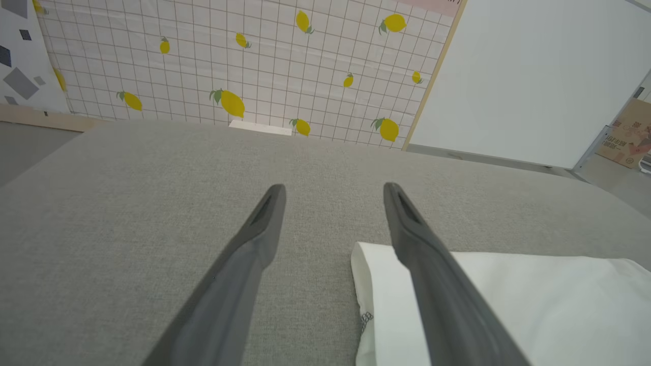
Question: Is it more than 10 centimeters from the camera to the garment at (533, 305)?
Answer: Yes

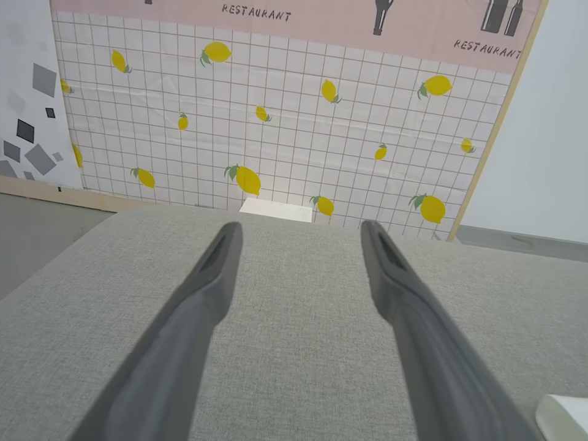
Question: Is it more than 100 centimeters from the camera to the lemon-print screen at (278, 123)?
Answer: No

